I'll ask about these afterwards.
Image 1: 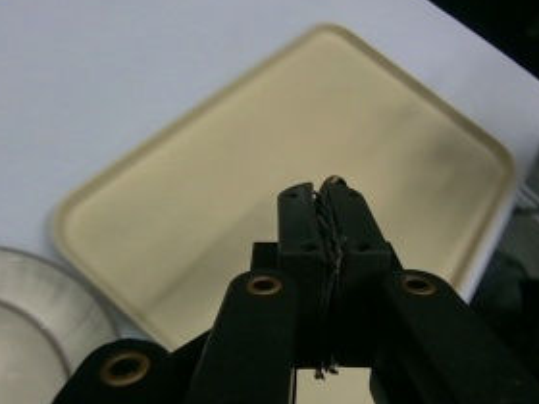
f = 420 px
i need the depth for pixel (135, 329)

26.5 centimeters

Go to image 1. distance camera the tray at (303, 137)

38.6 centimeters

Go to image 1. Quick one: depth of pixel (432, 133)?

43.7 centimeters

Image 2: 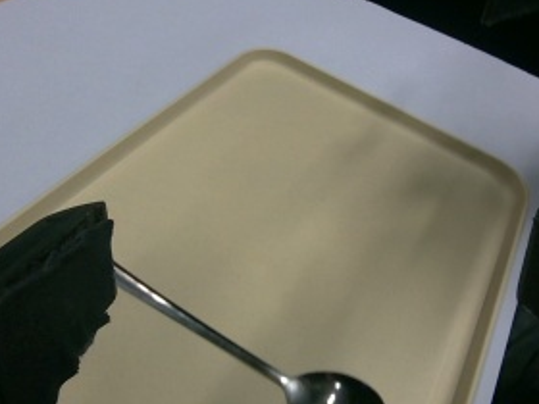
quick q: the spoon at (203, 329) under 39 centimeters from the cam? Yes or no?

yes

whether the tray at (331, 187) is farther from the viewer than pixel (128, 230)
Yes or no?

yes

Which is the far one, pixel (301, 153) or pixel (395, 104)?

pixel (395, 104)

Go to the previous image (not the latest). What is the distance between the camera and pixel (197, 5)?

44.6 centimeters

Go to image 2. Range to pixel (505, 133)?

38.0 centimeters

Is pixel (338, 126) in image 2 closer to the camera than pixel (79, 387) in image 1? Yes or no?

no

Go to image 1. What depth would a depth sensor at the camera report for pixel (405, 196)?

38.3 centimeters

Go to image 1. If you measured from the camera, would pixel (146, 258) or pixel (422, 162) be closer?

pixel (146, 258)

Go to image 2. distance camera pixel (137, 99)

34.0 centimeters

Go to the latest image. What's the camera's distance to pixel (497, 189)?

33.1 centimeters

